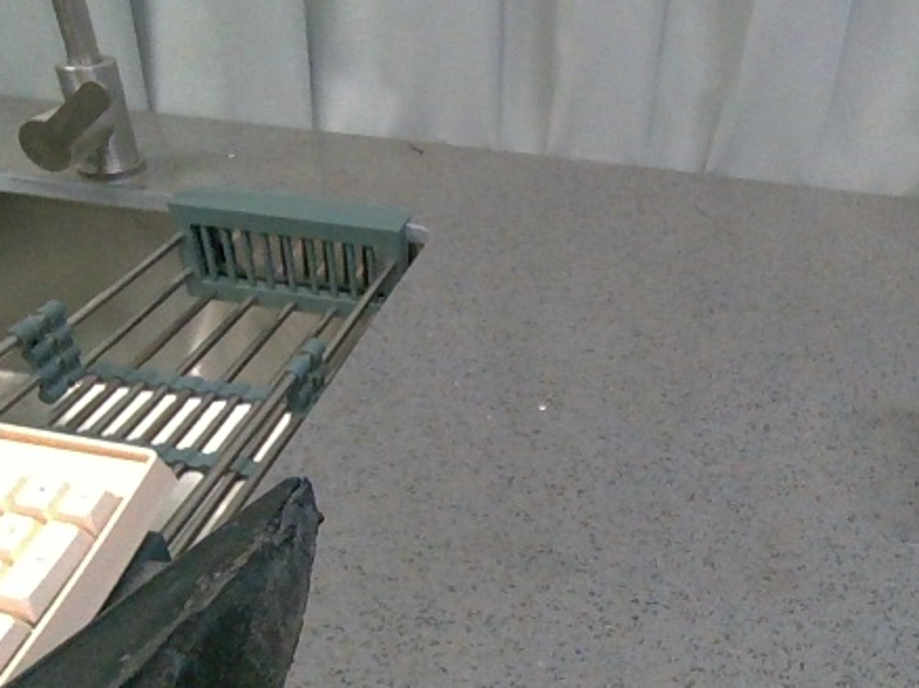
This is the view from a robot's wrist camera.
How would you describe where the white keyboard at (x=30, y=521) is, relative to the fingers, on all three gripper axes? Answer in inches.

8.6 to the left / 5.8 down / 6.4 forward

